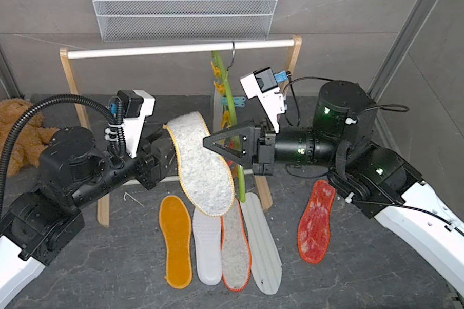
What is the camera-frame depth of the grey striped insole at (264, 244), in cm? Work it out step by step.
Edge pixels: (258, 194), (269, 294)
True size ~ 24.1 cm
Size in pixels = sqrt((269 - 258)**2 + (294 - 194)**2) = 101 px
Focal length ~ 370 px
Depth = focal length * true size / size in pixels = 370 * 24.1 / 101 = 88.3 cm
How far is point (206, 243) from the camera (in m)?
0.908
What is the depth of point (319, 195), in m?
0.995
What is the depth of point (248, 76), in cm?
52.6
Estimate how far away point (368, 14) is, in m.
1.056
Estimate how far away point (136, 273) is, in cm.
87.0
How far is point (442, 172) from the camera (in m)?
0.977
